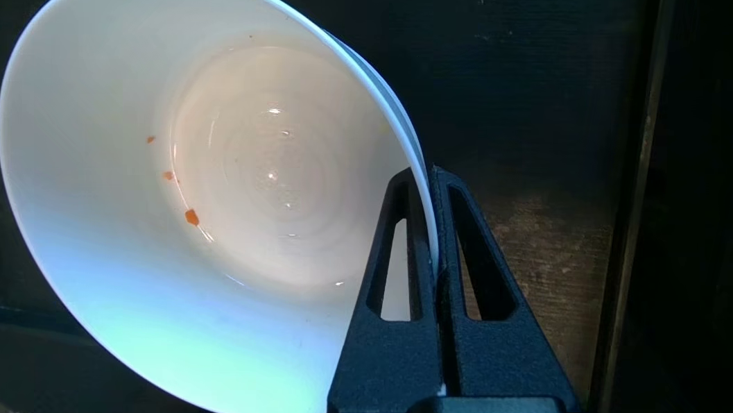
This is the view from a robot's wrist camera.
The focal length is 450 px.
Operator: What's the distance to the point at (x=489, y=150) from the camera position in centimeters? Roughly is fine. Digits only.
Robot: 18
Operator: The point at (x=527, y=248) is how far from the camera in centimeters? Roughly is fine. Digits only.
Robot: 18
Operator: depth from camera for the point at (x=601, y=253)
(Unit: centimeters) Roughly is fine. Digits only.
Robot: 18
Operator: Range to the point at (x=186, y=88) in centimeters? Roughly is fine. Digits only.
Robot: 16
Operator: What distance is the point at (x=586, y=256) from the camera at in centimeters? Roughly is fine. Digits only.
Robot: 18
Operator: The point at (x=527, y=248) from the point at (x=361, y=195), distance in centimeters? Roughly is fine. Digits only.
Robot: 7
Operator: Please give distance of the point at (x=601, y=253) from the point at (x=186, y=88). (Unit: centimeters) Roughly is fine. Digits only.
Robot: 17
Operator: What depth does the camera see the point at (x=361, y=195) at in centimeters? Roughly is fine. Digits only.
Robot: 17
